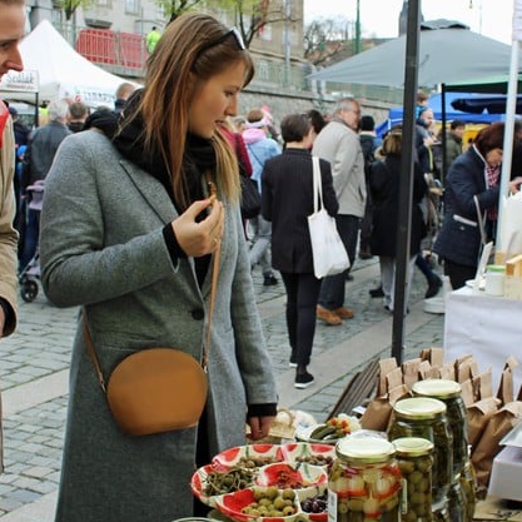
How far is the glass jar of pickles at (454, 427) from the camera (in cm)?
210.4
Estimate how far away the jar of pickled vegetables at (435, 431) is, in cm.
193.0
